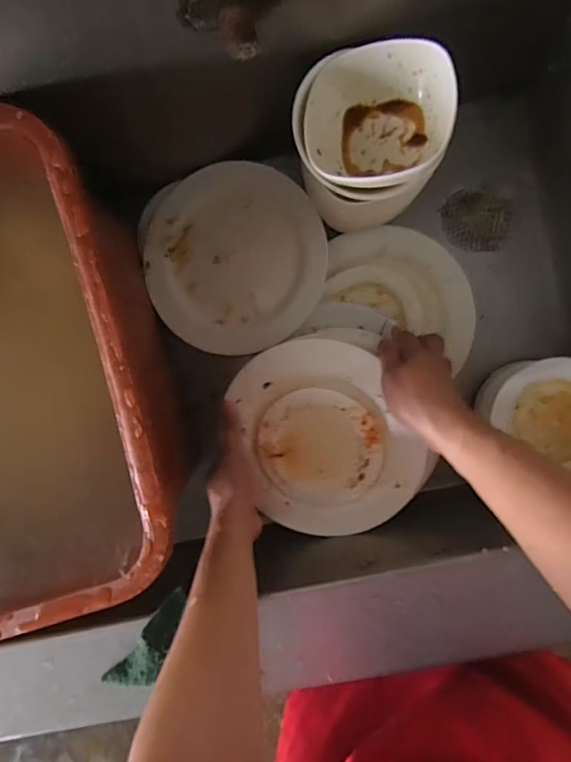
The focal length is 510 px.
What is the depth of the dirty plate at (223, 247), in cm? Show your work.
Edges: (234, 161), (234, 356)
Physical size ≈ 25.4 cm
Apparent size = 356 - 161 = 195 px
Distance from the camera = focal length * physical size / apparent size = 510 * 25.4 / 195 = 66.4 cm
